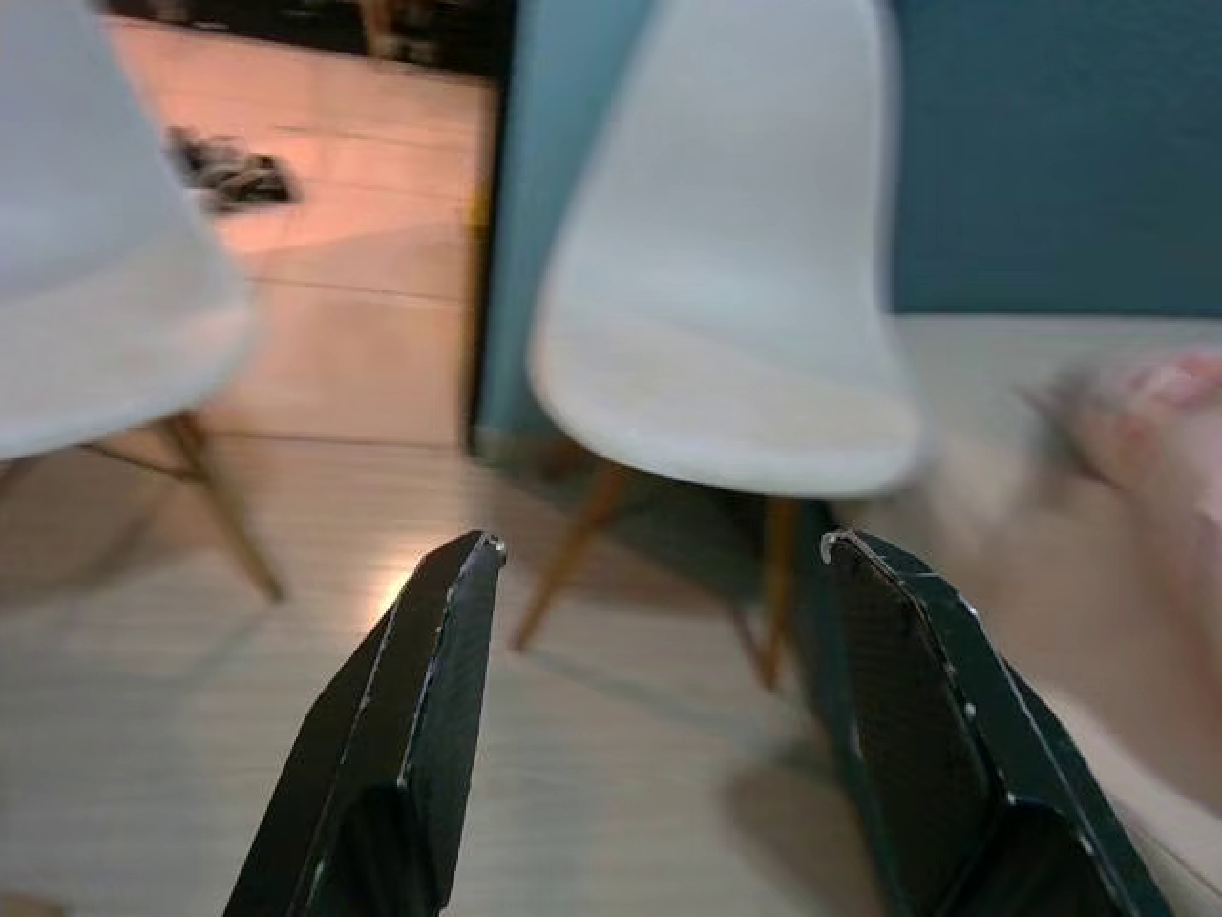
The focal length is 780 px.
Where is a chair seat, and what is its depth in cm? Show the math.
Position in the image: (669, 400)
Edges: (534, 382), (921, 427)
Size in the image = sqrt((921 - 534)^2 + (427 - 382)^2) = 390 px
Real size ≈ 41.4 cm
Distance = focal length * real size / size in the image = 780 * 41.4 / 390 = 82.8 cm
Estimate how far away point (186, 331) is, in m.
0.782
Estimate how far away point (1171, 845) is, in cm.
43.0
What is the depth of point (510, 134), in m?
0.951
